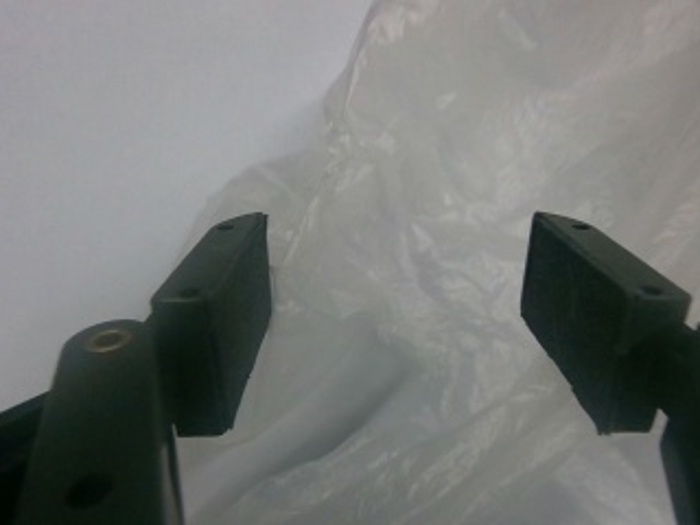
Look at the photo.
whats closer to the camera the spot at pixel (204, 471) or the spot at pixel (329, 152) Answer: The spot at pixel (204, 471), by the look of it.
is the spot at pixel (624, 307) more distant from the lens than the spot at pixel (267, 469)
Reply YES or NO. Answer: NO.
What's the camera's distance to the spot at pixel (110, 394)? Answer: That's 6.1 cm.
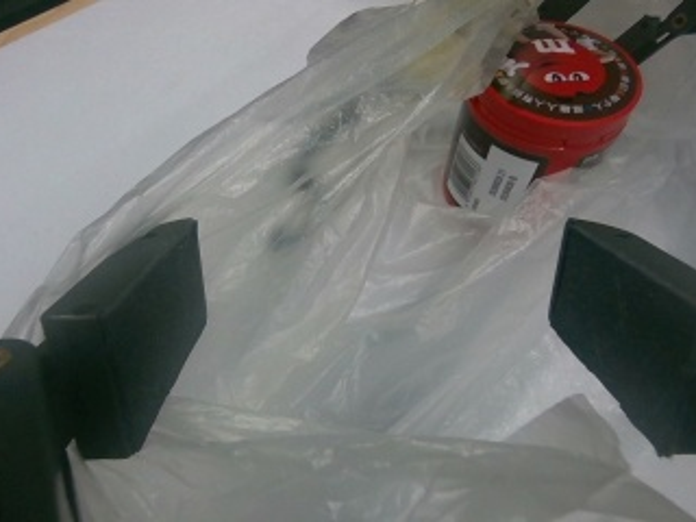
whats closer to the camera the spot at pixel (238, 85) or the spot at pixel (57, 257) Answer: The spot at pixel (57, 257), by the look of it.
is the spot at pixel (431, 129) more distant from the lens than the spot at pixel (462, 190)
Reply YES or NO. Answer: YES.
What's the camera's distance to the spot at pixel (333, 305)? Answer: That's 21.8 cm.
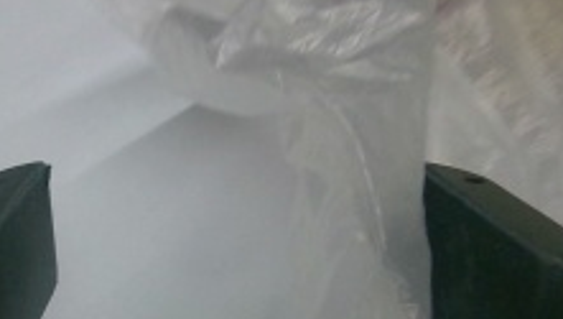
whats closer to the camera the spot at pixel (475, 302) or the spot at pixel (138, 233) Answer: The spot at pixel (475, 302), by the look of it.
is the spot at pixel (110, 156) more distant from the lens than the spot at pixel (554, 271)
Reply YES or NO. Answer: YES.
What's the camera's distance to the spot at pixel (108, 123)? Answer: That's 24.7 cm.
